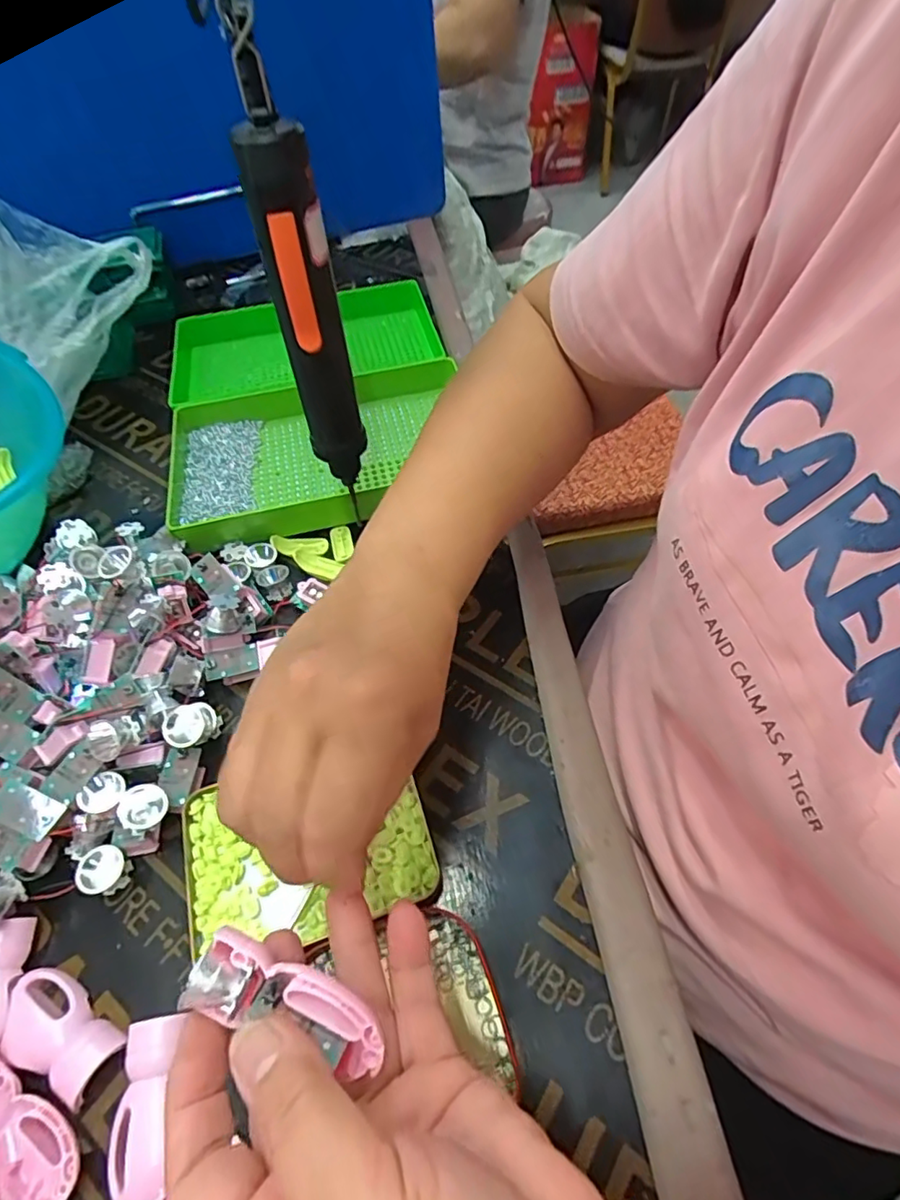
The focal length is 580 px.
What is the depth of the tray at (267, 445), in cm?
52.3
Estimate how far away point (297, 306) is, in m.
0.290
